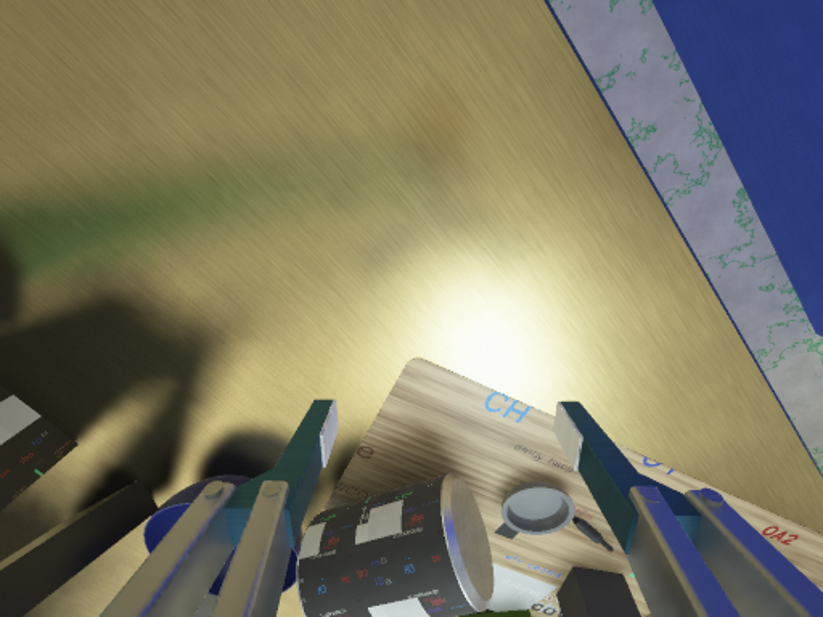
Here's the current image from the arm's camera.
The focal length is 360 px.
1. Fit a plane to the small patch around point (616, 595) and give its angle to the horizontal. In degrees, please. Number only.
90
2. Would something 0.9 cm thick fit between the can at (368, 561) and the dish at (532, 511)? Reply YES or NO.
YES.
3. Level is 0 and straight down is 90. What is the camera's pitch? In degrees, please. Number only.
64
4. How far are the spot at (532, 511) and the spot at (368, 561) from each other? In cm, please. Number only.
12.6
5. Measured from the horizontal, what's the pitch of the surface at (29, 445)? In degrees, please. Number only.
90
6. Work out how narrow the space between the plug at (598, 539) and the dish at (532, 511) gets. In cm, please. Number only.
0.8
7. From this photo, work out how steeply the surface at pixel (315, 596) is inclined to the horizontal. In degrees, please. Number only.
37
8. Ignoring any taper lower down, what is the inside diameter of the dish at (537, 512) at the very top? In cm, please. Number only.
4.3
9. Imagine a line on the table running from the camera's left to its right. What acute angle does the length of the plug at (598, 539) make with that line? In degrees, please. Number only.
44
